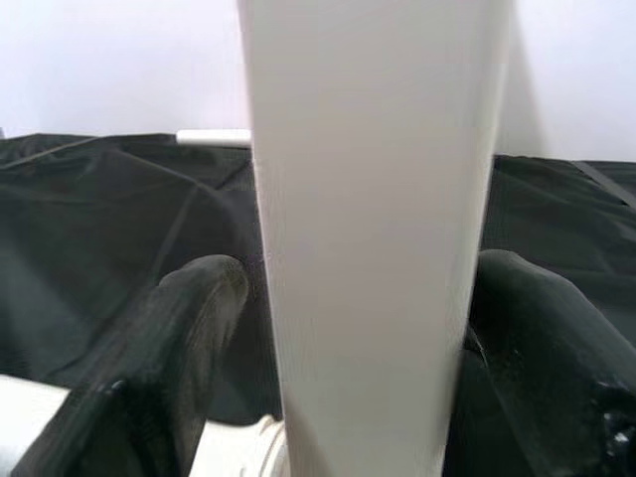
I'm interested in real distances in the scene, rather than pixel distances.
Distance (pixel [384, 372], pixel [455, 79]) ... 0.054 m
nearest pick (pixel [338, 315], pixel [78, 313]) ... Pixel [338, 315]
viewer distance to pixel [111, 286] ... 0.329 m
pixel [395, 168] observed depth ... 0.063 m
